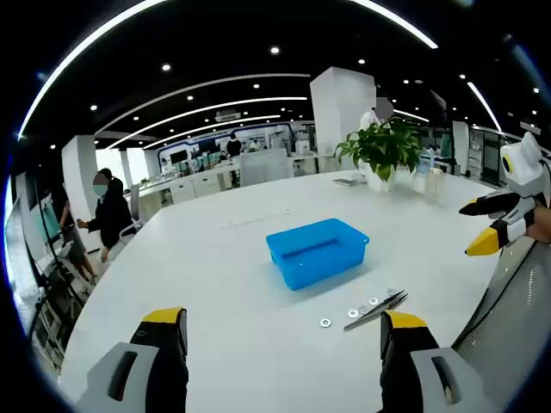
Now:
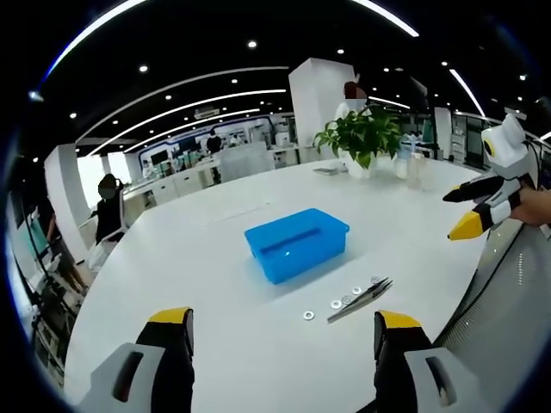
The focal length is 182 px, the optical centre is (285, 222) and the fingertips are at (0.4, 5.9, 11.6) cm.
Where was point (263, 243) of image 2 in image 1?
[284, 250]
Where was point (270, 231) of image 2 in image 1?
[291, 238]
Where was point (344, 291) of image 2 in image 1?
[362, 301]
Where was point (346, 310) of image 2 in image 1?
[362, 319]
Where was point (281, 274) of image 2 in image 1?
[300, 281]
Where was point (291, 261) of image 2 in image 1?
[310, 268]
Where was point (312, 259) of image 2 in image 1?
[331, 268]
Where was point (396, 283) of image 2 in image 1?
[411, 296]
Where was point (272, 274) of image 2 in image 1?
[291, 280]
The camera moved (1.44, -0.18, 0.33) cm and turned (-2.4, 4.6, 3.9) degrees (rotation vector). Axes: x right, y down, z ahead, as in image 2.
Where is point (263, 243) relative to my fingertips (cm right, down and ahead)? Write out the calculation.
Match in image 1: (284, 250)
Lens distortion: small
Without the rotation = (284, 250) rotated by (2.4, -4.6, -3.9) degrees = (271, 243)
Parallax in x = 271 - 263 = 8 px, too small to triangulate
Depth by eye: about 37.6 cm
Right of the camera: about -4.7 cm
Down from the camera: about 4.5 cm
From the fingertips = (right, down, depth) - fingertips = (-4.7, 4.5, 37.6) - (0.4, 5.9, 11.6) = (-5.1, -1.4, 26.0) cm
Between the fingers? no
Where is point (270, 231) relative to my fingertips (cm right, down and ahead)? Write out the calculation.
Match in image 1: (291, 238)
Lens distortion: small
Without the rotation = (291, 238) rotated by (2.4, -4.6, -3.9) degrees = (277, 230)
Parallax in x = 277 - 270 = 7 px, too small to triangulate
Depth by eye: about 37.8 cm
Right of the camera = (x - centre x) * depth / focal length = (270 - 285) * 37.8 / 182 = -3.1 cm
Down from the camera = (y - centre y) * depth / focal length = (231 - 222) * 37.8 / 182 = 1.9 cm
From the fingertips = (right, down, depth) - fingertips = (-3.1, 1.9, 37.8) - (0.4, 5.9, 11.6) = (-3.5, -4.0, 26.2) cm
Between the fingers? no
